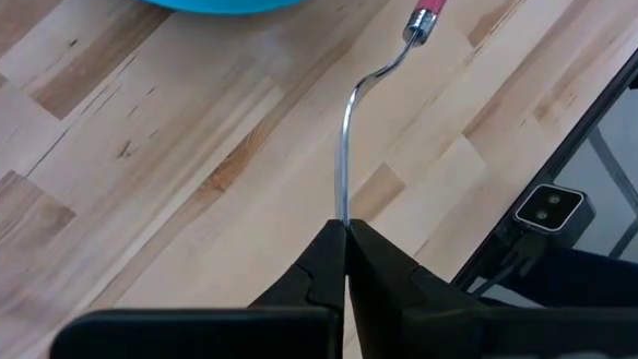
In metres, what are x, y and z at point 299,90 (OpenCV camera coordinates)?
(-0.014, -0.066, 0.260)

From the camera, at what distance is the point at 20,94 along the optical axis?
208mm

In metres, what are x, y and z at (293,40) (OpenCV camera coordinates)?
(-0.019, -0.100, 0.254)

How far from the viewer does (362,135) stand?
0.925 feet

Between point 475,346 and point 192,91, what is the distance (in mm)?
237

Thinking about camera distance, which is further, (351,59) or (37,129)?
(351,59)

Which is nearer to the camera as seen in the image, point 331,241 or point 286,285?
point 286,285

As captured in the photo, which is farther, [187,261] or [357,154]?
[357,154]

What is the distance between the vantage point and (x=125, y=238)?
0.239 m

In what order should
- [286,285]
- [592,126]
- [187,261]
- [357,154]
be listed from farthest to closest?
[592,126]
[357,154]
[187,261]
[286,285]

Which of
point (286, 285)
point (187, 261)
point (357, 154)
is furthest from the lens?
point (357, 154)

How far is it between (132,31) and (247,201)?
13.4cm

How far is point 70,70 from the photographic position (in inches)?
8.42

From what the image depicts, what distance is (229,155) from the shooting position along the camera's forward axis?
0.252 metres

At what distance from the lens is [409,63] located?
0.936 ft

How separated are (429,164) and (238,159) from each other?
0.162m

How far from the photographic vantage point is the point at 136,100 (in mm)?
228

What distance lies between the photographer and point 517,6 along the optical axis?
1.020ft

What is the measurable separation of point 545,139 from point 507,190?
2.59 inches

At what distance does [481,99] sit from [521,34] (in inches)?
2.86

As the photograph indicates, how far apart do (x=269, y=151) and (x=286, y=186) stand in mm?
30

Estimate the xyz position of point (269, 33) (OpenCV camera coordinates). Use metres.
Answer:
(-0.035, -0.103, 0.248)

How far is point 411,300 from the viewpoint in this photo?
60 millimetres
